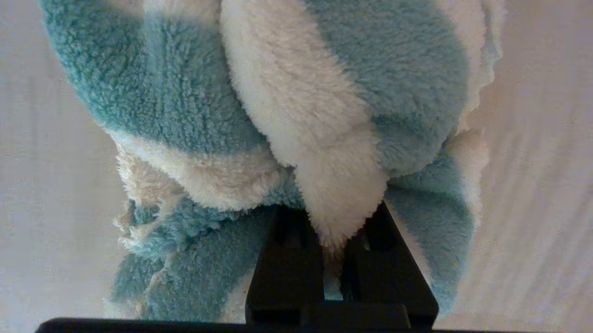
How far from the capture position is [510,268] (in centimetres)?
19.2

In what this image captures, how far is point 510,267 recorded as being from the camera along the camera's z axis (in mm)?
192

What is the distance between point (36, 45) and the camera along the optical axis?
0.14 m
